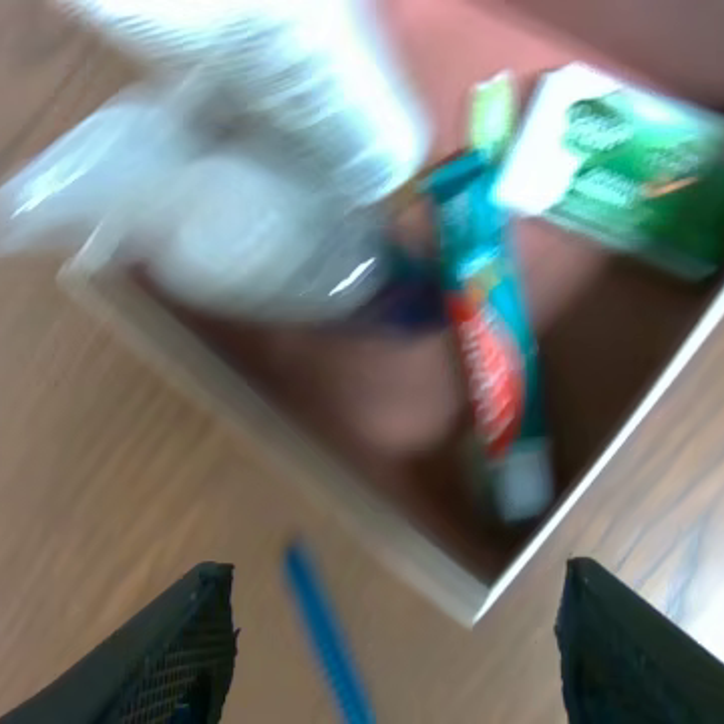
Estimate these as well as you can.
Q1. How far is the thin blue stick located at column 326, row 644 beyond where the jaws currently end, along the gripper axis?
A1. In the pointing direction, the distance still to close between the jaws and the thin blue stick located at column 326, row 644 is 14 centimeters.

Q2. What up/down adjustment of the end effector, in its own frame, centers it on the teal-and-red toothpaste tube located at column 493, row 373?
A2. The up/down offset of the teal-and-red toothpaste tube located at column 493, row 373 from the tool axis, in gripper coordinates, is 5 centimeters down.

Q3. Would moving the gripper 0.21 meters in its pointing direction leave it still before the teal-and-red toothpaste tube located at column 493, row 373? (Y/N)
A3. N

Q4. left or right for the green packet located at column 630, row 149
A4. To line up with the green packet located at column 630, row 149, the gripper must shift right.

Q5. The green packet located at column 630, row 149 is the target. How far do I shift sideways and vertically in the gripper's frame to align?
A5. In the gripper frame, pointing the fingers straight at the green packet located at column 630, row 149 calls for a shift of 9 centimeters right and 4 centimeters up.

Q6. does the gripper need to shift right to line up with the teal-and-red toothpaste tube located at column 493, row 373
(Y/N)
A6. Y

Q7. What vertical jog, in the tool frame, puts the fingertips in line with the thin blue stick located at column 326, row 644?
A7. The up/down move of the end effector in its own frame that lines it up with the thin blue stick located at column 326, row 644 is 17 centimeters down.

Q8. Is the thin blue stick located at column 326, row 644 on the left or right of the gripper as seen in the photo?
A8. Horizontally, the thin blue stick located at column 326, row 644 is offset from the gripper to the left.

